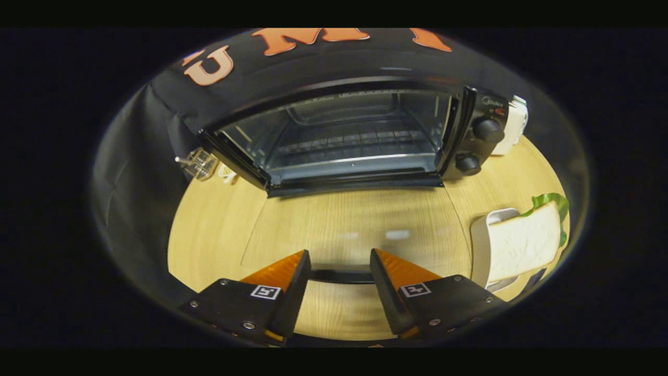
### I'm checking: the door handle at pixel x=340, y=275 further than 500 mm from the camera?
No

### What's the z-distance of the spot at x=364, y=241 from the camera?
239 mm

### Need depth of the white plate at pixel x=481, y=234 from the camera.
180 mm

